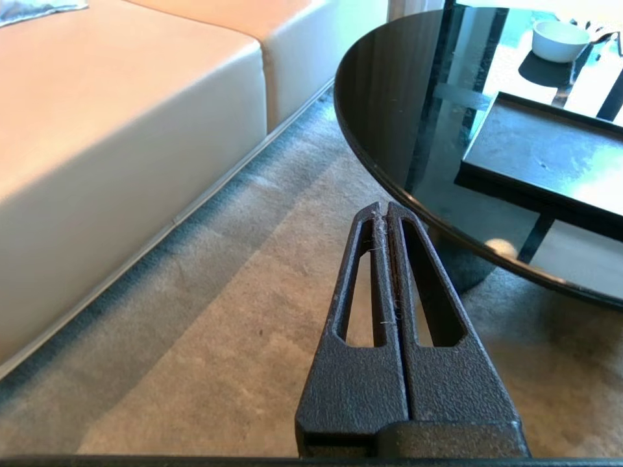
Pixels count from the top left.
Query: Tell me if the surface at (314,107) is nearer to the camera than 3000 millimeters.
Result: Yes.
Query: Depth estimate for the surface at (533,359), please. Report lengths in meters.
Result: 0.880 meters.
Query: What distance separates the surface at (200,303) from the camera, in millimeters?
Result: 979 millimeters.
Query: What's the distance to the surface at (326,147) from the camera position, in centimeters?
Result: 139.4 centimeters.
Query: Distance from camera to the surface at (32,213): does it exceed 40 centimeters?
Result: Yes.
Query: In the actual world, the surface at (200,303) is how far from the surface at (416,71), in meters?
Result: 0.675 meters.
